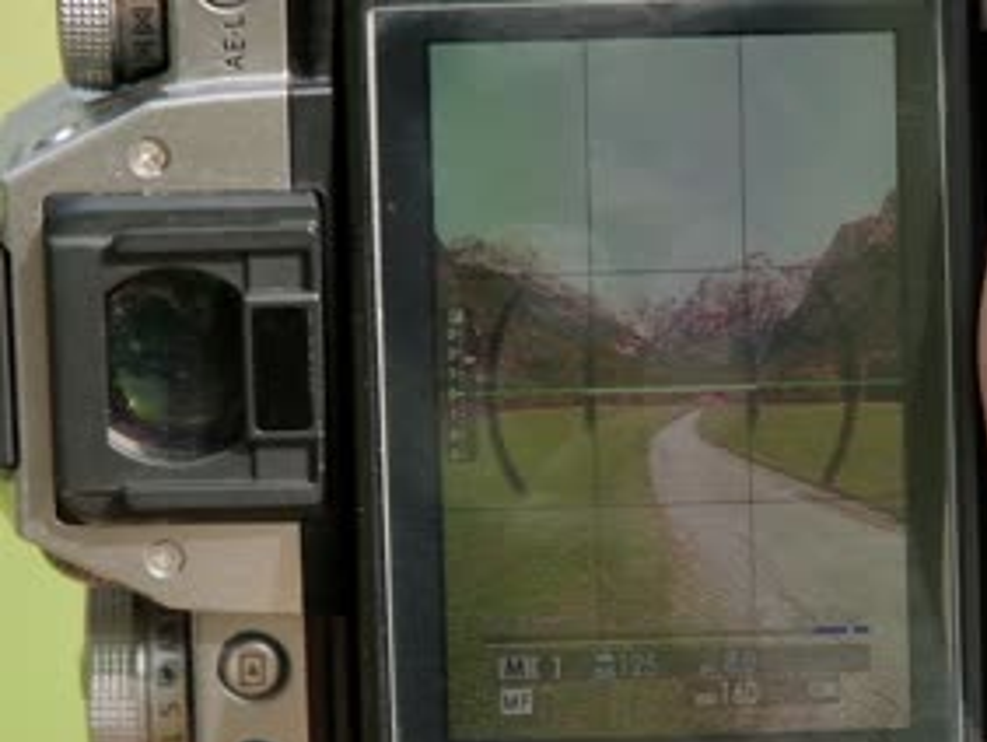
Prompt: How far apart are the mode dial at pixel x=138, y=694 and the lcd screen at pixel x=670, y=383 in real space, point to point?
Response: 5.7 centimetres.

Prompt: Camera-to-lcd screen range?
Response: 44.1 centimetres.

